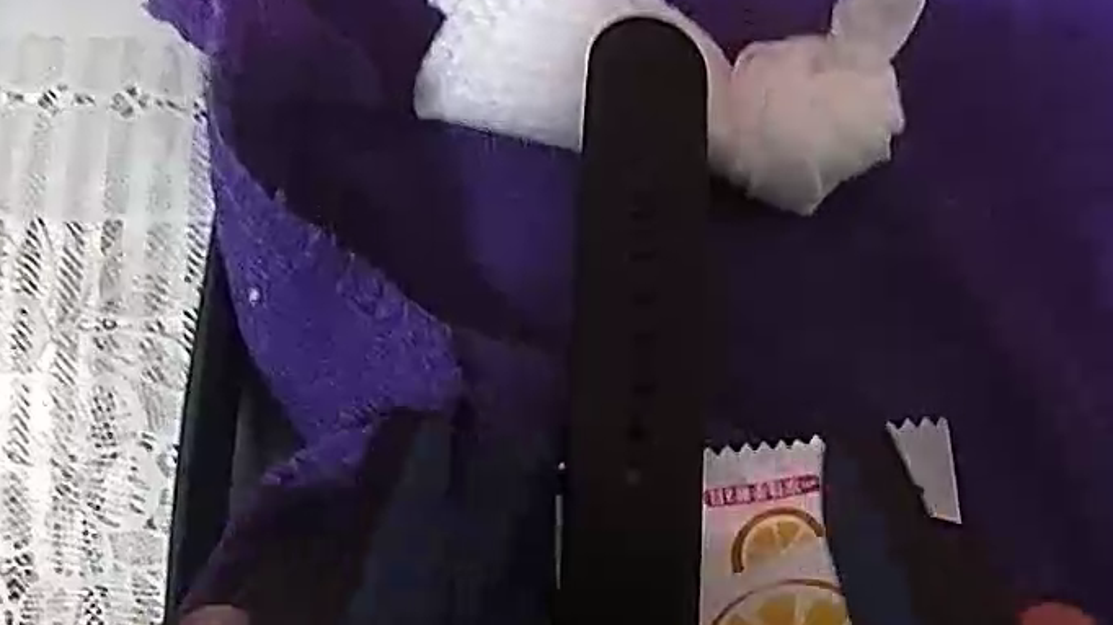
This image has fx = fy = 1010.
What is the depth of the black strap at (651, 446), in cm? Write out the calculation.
True size ~ 2.0 cm
Edges: (562, 446), (704, 446)
Apparent size = 704 - 562 = 142 px
Distance = focal length * true size / apparent size = 1010 * 2.0 / 142 = 14.2 cm
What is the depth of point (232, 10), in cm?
11.8
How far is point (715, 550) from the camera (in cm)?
13.9
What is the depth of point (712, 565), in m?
0.14
